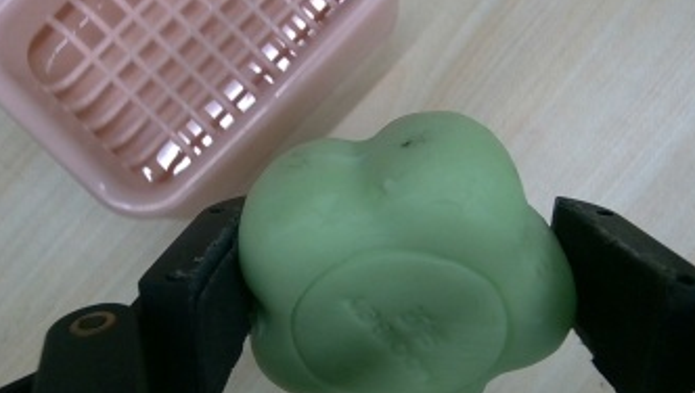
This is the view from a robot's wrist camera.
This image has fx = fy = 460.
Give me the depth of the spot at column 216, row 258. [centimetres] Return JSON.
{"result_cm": 7.6}
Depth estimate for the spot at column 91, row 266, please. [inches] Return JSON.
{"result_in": 6.7}
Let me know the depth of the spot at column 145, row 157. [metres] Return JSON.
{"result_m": 0.158}
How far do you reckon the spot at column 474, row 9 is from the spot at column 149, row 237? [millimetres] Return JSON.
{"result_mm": 146}
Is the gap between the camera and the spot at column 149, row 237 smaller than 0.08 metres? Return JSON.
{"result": false}
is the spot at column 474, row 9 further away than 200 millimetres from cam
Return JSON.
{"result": false}
